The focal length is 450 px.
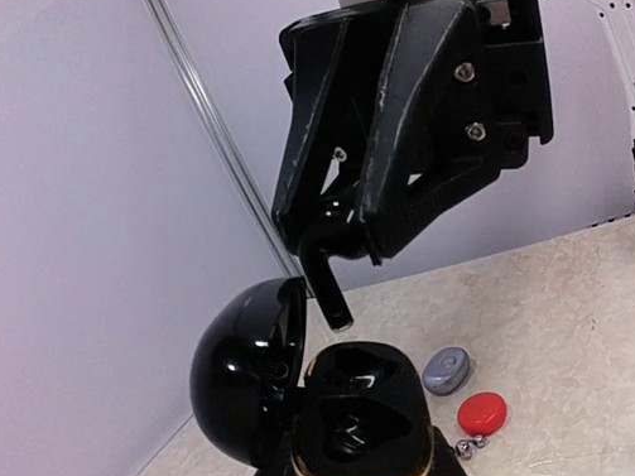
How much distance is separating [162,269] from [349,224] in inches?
29.18

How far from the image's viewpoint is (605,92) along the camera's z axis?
575 mm

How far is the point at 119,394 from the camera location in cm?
64.8

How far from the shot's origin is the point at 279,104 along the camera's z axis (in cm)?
87.1

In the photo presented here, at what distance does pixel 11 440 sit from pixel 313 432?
25.85 inches

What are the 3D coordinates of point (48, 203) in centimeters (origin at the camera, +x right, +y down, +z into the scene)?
(-43.6, -5.2, 63.2)

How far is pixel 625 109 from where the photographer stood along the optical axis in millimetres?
569

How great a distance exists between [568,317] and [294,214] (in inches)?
18.29

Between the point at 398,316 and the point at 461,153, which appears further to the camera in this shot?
the point at 398,316

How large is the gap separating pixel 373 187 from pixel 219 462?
55.5 cm

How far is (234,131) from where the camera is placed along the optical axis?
95.5cm

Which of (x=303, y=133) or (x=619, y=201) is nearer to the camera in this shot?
(x=303, y=133)

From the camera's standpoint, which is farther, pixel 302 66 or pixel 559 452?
pixel 559 452

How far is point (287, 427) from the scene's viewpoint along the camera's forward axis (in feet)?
0.250

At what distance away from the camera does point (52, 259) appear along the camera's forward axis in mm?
619

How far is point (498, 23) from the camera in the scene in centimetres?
13.1

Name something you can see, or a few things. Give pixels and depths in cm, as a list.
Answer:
- open gold-rimmed black charging case [360,433]: 7.0 cm
- glossy black stemmed earbud [328,288]: 10.8 cm

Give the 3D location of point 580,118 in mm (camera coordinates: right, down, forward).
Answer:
(421, -193, 614)
